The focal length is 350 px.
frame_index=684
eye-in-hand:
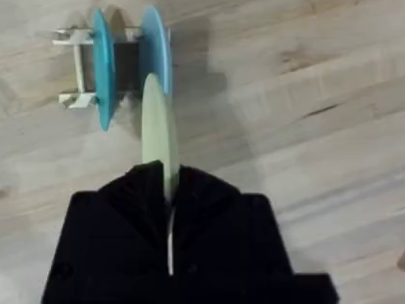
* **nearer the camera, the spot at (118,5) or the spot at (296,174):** The spot at (118,5).
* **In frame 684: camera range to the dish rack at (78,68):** 37.3cm.
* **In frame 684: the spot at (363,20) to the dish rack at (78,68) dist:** 34.0cm.
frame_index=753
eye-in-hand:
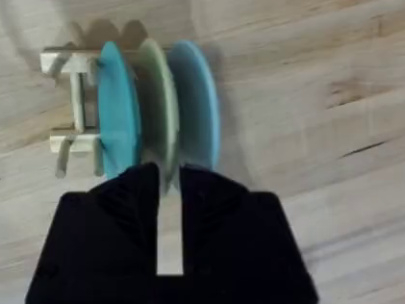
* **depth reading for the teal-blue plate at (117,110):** 22.4cm.
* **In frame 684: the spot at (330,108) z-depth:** 46.0cm.
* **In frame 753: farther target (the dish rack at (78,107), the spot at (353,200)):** The spot at (353,200).
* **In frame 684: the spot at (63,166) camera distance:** 40.7cm.
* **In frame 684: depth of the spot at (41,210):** 41.5cm.
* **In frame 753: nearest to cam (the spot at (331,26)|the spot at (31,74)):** The spot at (31,74).
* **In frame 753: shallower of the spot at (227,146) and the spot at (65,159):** The spot at (65,159).
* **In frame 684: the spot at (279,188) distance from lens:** 47.5cm.
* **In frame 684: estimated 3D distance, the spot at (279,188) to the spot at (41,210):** 30.3cm.
